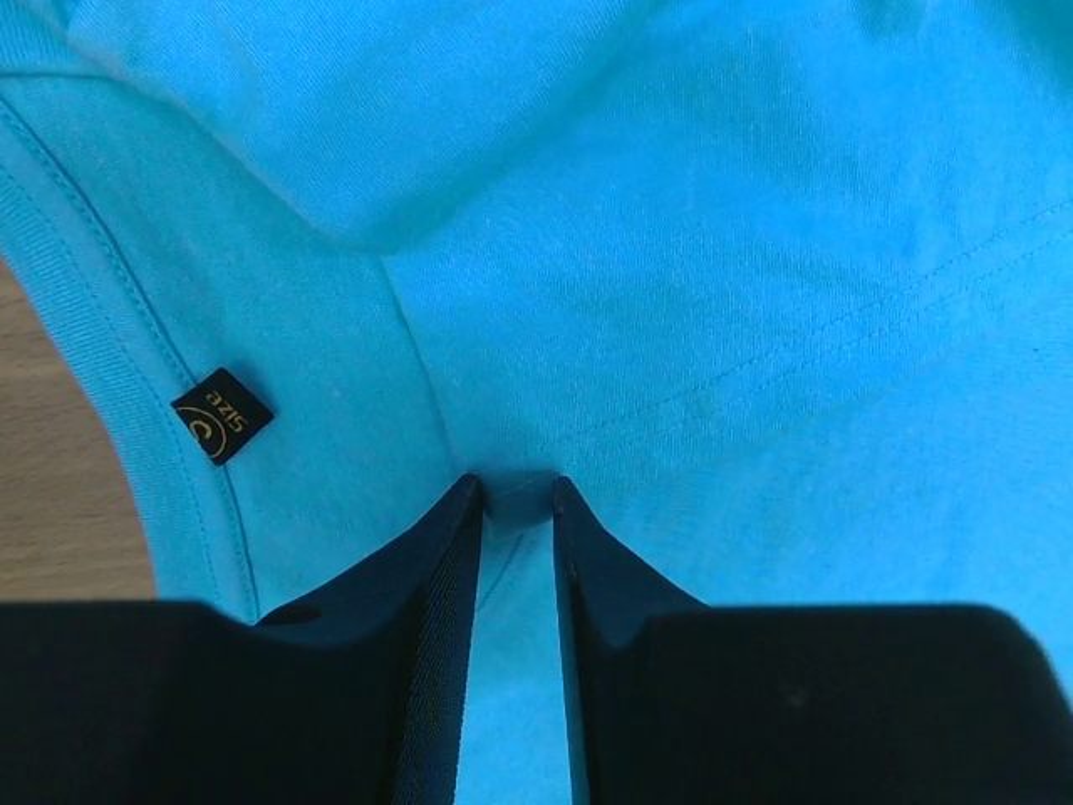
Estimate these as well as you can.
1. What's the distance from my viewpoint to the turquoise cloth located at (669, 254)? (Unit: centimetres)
Roughly 13.5 cm.
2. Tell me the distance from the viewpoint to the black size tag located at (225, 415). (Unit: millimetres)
The black size tag located at (225, 415) sits about 136 mm away.
